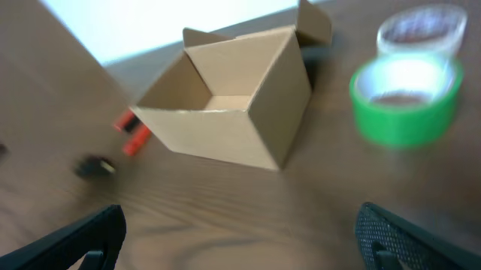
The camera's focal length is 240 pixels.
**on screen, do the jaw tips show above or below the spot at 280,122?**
Below.

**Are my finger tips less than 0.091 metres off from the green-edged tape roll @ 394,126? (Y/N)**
N.

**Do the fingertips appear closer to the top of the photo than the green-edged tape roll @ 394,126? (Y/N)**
N.

